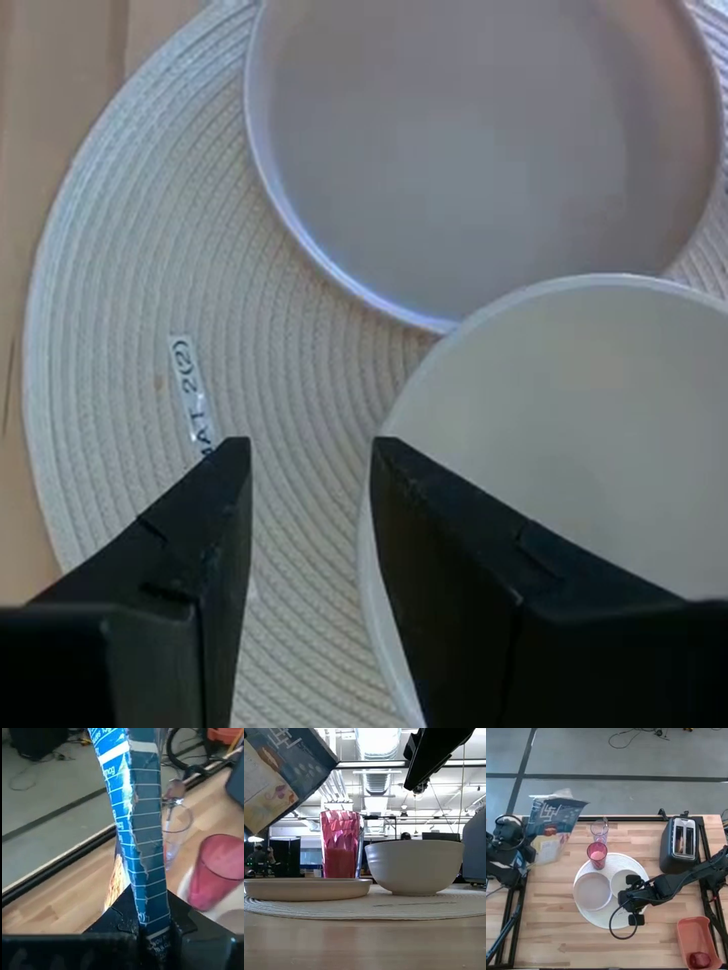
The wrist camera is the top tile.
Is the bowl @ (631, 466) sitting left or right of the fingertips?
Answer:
Confirmed: right.
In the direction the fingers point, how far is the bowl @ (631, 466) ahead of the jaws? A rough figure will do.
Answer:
The bowl @ (631, 466): 5 in.
